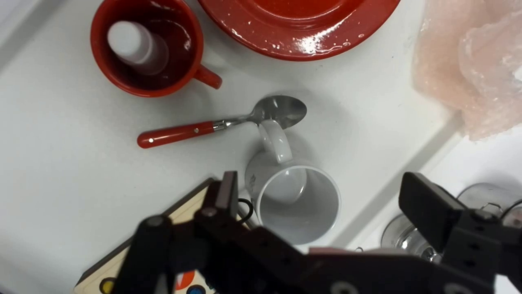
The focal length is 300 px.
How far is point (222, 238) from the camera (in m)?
0.10
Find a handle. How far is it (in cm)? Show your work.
Location: (156, 138)
Opposite edges: (137, 142), (213, 126)
Size in the image = √((213 − 137)² + (142 − 126)²) = 78 px
True size ≈ 8.4 cm
Distance from the camera = focal length × true size ÷ size in the image = 300 × 8.4 ÷ 78 = 32.3 cm
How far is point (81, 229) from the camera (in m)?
0.35
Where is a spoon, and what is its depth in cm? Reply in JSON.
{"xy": [282, 108], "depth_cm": 34.0}
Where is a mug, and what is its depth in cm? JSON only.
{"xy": [165, 15], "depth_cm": 30.0}
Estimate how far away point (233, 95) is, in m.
0.35
